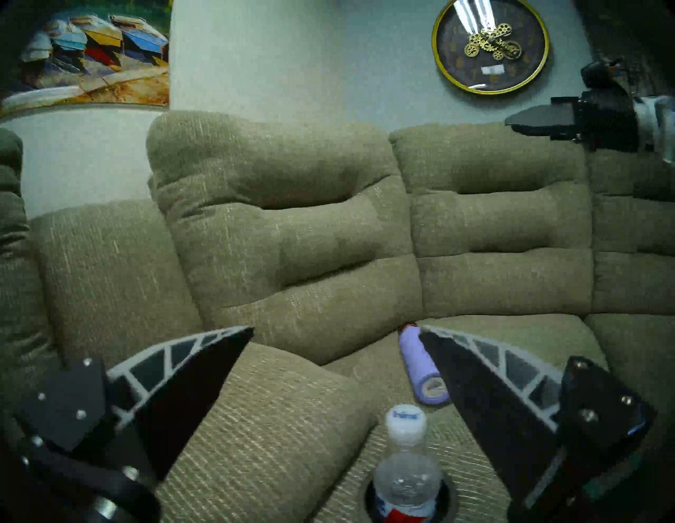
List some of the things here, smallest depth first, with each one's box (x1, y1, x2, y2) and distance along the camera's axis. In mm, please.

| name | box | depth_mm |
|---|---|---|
| clear plastic bottle | [373, 404, 441, 523] | 201 |
| purple bottle | [399, 324, 449, 405] | 426 |
| beige fabric sofa | [0, 112, 675, 522] | 658 |
| round wall clock | [432, 0, 550, 95] | 1040 |

